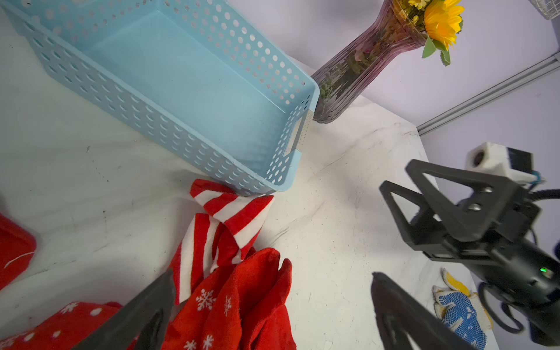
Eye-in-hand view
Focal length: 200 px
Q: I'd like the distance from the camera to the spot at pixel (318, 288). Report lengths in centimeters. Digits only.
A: 29.6
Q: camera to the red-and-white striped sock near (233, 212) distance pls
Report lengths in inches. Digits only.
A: 8.5
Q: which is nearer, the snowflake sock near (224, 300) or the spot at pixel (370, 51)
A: snowflake sock near (224, 300)
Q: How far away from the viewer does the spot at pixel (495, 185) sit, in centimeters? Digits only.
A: 17.8
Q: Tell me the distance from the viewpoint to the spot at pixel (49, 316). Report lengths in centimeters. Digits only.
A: 15.9
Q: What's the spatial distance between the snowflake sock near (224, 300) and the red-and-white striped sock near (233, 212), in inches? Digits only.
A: 3.1
